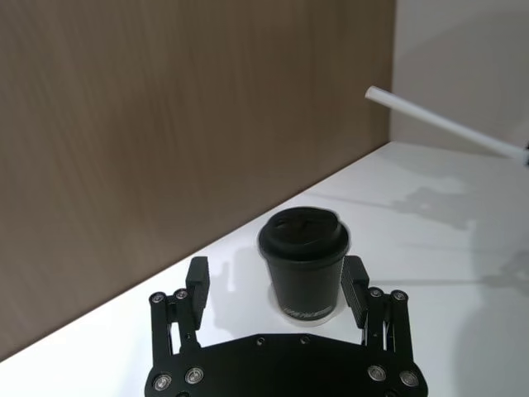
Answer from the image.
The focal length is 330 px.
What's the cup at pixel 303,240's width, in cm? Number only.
7.6
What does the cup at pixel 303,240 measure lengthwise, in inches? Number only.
4.5
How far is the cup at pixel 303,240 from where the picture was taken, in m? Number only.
0.281
